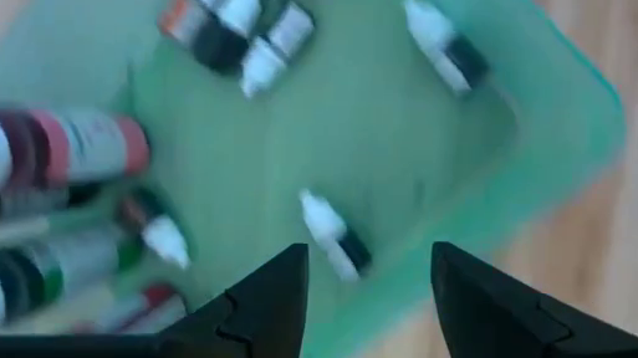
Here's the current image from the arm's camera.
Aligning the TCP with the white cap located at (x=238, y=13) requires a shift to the left.
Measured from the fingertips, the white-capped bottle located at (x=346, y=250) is eighty-six millimetres away.
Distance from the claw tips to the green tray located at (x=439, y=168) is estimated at one hundred six millimetres.
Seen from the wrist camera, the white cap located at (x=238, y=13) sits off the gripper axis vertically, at seventy-one millimetres up.
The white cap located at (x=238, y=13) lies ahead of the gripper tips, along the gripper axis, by one hundred ten millimetres.
